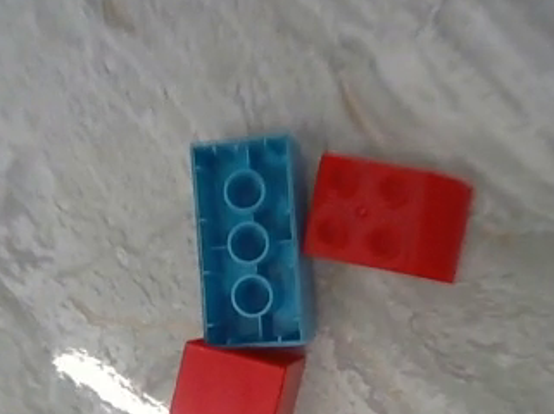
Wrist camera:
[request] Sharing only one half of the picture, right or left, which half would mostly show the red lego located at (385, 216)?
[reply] right
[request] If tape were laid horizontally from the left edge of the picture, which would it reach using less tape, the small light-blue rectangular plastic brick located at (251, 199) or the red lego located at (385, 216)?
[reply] the small light-blue rectangular plastic brick
